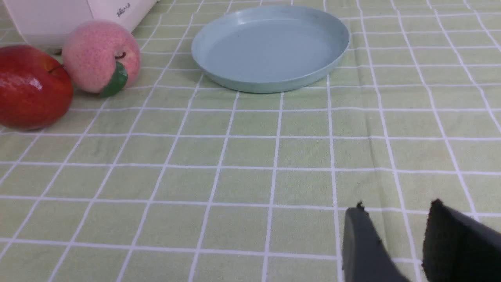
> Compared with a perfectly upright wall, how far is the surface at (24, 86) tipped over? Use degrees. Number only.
32
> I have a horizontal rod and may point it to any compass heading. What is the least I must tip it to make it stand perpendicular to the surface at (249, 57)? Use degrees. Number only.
89
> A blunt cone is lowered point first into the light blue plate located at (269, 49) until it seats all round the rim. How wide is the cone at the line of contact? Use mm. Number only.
176
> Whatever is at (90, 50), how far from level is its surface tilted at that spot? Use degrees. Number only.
49
